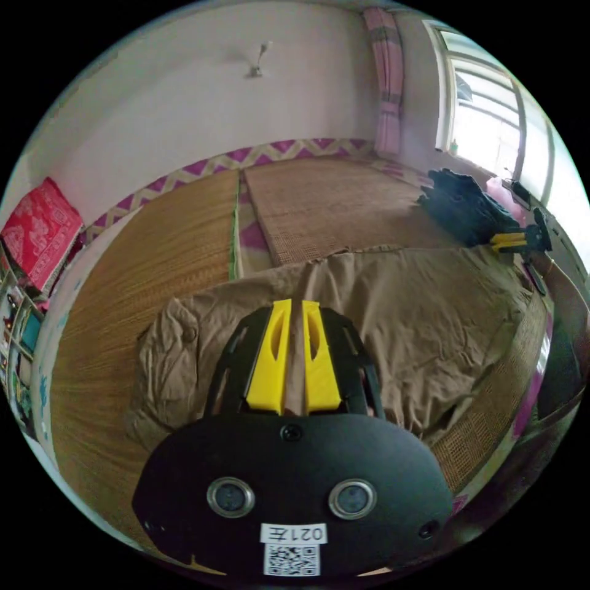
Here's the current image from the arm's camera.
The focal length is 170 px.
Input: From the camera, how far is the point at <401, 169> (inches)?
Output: ~41.4 in
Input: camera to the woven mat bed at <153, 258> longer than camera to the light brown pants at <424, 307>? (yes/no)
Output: yes
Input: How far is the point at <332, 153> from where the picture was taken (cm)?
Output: ~136.1 cm
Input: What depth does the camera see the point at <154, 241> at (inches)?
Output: ~20.7 in
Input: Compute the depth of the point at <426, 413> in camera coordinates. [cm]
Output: ~17.2 cm
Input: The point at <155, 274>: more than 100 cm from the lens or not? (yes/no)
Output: no
